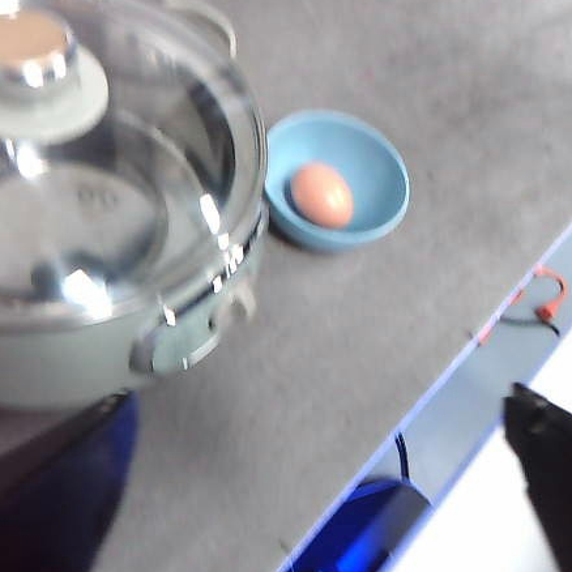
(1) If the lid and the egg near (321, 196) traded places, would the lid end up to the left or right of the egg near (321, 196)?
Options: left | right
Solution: right
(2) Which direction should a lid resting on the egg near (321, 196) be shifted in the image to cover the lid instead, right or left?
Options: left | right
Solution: left
